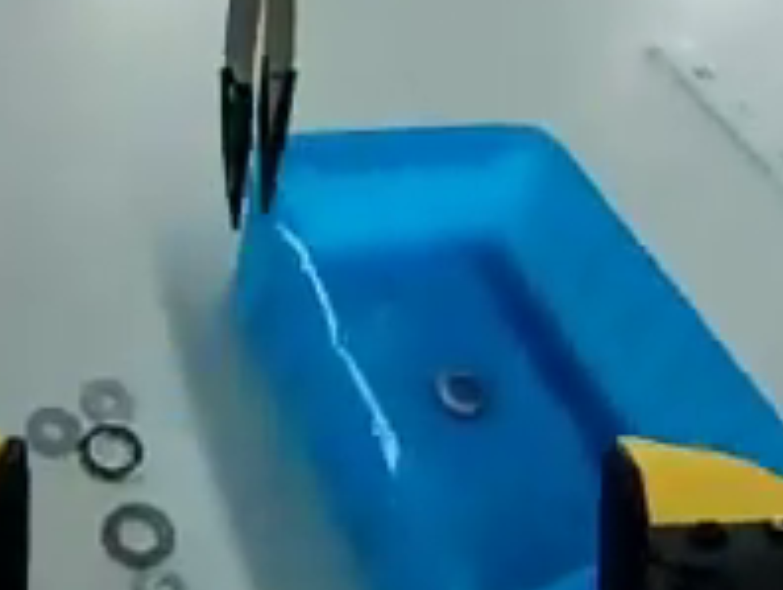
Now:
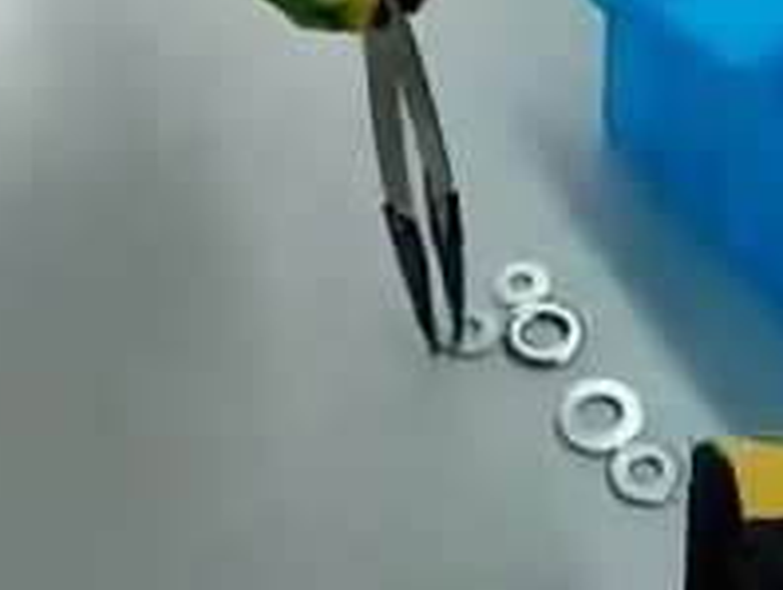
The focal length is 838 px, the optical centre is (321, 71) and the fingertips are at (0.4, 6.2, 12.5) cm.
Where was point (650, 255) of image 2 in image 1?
[229, 406]
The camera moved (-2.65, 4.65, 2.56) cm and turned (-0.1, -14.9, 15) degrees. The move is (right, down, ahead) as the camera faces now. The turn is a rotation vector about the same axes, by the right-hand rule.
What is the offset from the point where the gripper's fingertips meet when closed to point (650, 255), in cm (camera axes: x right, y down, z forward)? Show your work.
Same point in image 1: (229, 406)
Lens distortion: too large to triangulate
Estimated depth: about 20.5 cm
Right of the camera: about 8.7 cm
Down from the camera: about 4.8 cm
Offset = (right, down, depth) - fingertips = (8.7, 4.8, 20.5) - (0.4, 6.2, 12.5) = (8.3, -1.4, 8.0) cm
Would the fingertips close on that exact spot? no
